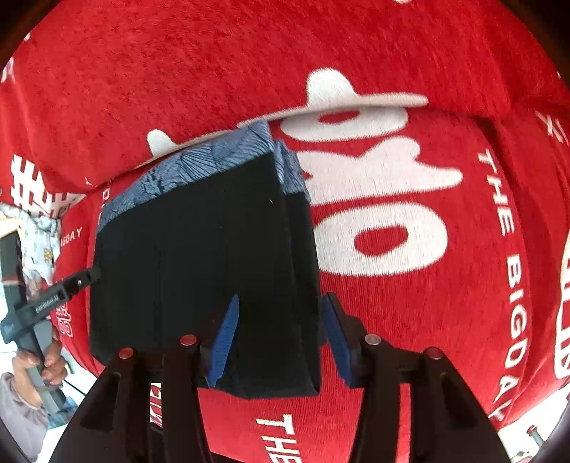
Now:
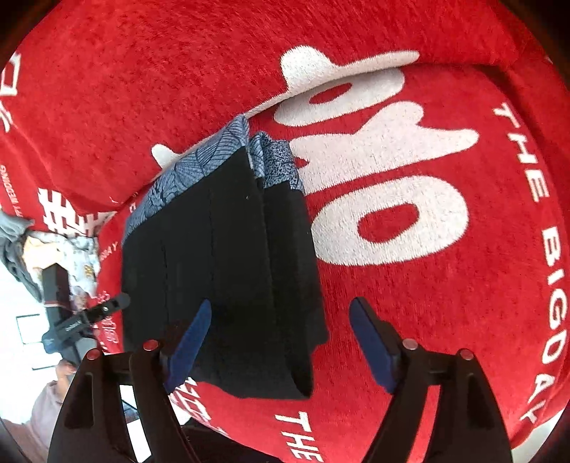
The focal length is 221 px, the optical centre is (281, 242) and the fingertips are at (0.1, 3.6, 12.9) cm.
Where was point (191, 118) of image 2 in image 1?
[201, 110]
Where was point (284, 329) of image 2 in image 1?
[301, 329]
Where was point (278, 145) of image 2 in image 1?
[292, 156]
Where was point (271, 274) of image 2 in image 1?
[294, 276]
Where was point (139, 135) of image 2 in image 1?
[139, 116]
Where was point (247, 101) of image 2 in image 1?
[264, 106]
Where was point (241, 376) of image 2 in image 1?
[257, 373]
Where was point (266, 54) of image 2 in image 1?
[297, 67]
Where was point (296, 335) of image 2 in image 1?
[308, 335]
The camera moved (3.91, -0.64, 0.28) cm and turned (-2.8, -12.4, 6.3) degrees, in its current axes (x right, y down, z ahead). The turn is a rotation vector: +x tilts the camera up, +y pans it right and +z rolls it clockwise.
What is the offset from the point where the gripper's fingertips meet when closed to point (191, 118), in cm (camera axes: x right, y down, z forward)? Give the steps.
In image 1: (201, 110)
Lens distortion: large, but it has little effect on this depth
Corrected for the turn = (201, 110) rotated by (2.8, 12.4, -6.3) degrees = (236, 110)
Parallax in x = 236 − 191 = 45 px
Pixels from centre = 236 − 281 = -45 px
Depth = (focal length × move right − pixels from centre × move ahead) ÷ parallax = (221 × 3.91 − (-45) × 0.28) ÷ 45 = (864.11 − (-12.6)) ÷ 45 = 876.71 ÷ 45 = 19.5 cm
Right of the camera ≈ -9.6 cm
Down from the camera ≈ -13.3 cm
From the fingertips = (right, down, depth) − fingertips = (-9.6, -13.3, 19.5) − (0.1, 3.6, 12.9) = (-9.7, -16.9, 6.6) cm
Is that point where the fingertips would close? no
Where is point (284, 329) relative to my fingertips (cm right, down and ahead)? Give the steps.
In image 1: (301, 329)
Lens distortion: small
Corrected for the turn = (301, 329) rotated by (2.8, 12.4, -6.3) degrees = (359, 315)
Parallax in x = 359 − 284 = 75 px
Pixels from centre = 359 − 281 = 78 px
Depth = (focal length × move right − pixels from centre × move ahead) ÷ parallax = (221 × 3.91 − 78 × 0.28) ÷ 75 = (864.11 − 21.84) ÷ 75 = 842.27 ÷ 75 = 11.2 cm
Right of the camera ≈ 0.2 cm
Down from the camera ≈ 4.7 cm
From the fingertips = (right, down, depth) − fingertips = (0.2, 4.7, 11.2) − (0.1, 3.6, 12.9) = (0.1, 1.1, -1.7) cm
Is that point where the fingertips would close? yes
